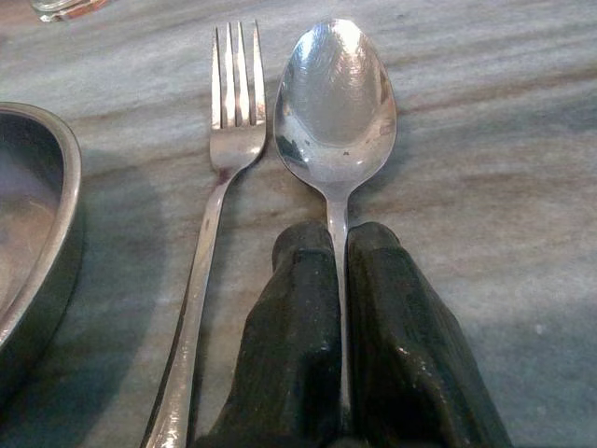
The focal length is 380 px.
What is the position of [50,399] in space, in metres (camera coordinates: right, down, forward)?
(-0.060, 0.044, 0.093)

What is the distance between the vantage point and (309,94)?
0.419ft

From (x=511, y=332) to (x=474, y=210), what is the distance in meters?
0.035

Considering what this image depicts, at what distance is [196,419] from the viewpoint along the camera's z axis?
8.3cm

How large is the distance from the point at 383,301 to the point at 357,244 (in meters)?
0.027

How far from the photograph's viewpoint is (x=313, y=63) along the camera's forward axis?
12.8 cm

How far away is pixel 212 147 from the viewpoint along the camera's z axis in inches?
5.48

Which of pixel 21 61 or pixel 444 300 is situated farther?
pixel 21 61

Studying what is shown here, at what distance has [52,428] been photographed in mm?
88

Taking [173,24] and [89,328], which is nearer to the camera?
[89,328]

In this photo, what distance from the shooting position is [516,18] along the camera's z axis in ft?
0.519

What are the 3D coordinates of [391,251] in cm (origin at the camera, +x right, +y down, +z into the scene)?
(2.1, 0.7, 8.6)

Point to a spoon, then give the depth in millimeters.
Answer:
[336,97], 126 millimeters

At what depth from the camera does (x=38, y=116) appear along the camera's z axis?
12.2cm

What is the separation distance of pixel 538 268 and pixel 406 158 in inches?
1.92

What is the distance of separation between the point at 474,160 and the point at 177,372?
0.101 metres

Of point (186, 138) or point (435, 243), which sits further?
point (186, 138)

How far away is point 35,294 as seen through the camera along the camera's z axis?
83 mm
